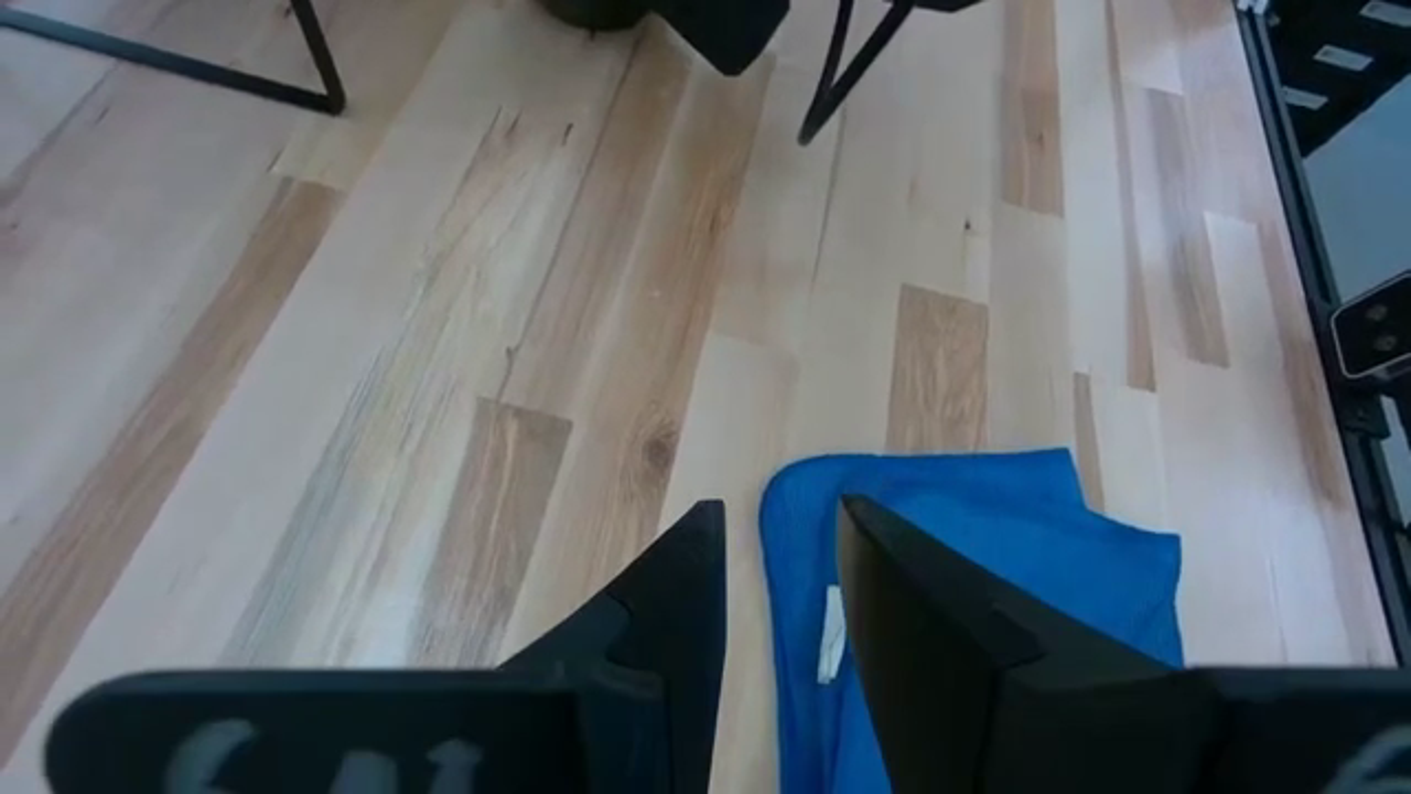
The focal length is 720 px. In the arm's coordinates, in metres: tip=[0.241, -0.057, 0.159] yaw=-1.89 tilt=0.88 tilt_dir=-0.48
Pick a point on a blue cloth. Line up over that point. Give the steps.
Blue cloth: pixel (997, 503)
Going straight down, the gripper lands at: (652, 687)
Error right in the image ≈ 0.141 m
Error up in the image ≈ 0.074 m
Image right, in the arm's axes = (cos(yaw), sin(yaw)) = (cos(-1.89), sin(-1.89)) = (-0.314, -0.949)
Image up, in the arm's axes = (-sin(yaw), cos(yaw)) = (0.949, -0.314)
Move = error right × image right + error up × image up = 0.141 × (-0.314, -0.949) + 0.074 × (0.949, -0.314) = (0.026, -0.157) m
Goal = tip + move = (0.241, -0.057) + (0.026, -0.157) = (0.267, -0.214) m
Distance to move = √(0.026² + (-0.157)²) = 0.159 m
Lined up before the move (within 0.02 m)? 0.159 ≥ 0.02, so no
